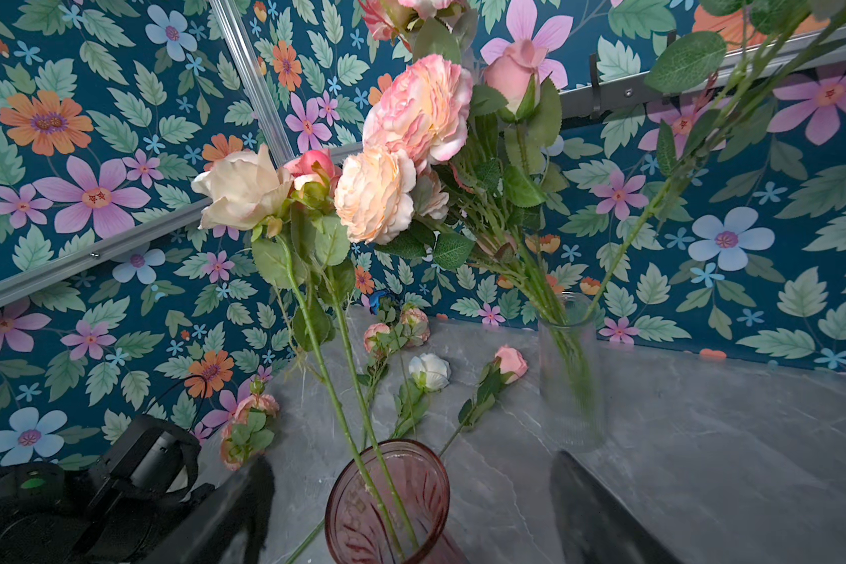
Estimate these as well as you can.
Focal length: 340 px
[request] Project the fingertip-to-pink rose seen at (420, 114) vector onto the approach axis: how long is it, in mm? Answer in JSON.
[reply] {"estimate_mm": 193}
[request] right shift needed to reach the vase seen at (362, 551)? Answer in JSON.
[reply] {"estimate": false}
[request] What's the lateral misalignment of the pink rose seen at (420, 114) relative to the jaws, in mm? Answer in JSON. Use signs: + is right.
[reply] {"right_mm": 12}
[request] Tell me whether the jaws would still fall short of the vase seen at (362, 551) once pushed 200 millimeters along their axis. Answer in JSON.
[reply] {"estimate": false}
